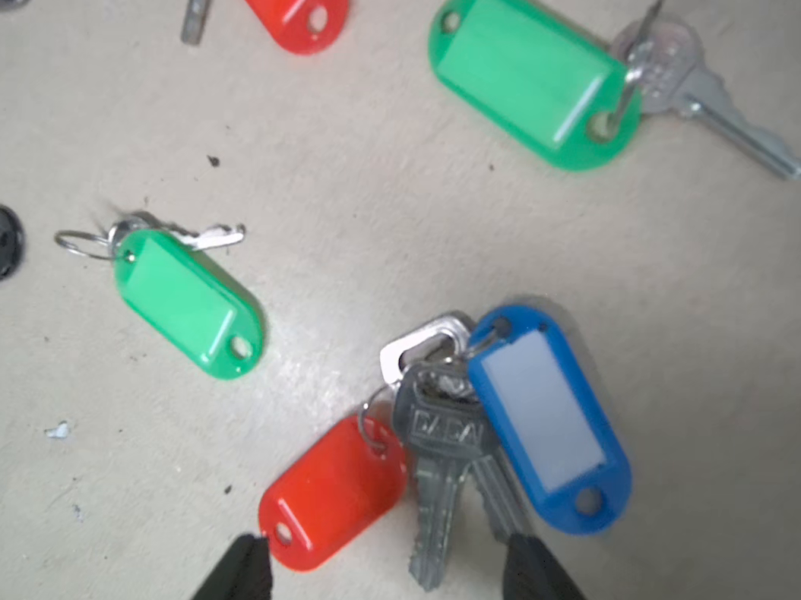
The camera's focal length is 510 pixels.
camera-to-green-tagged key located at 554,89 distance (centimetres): 10.6
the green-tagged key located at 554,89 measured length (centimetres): 4.8
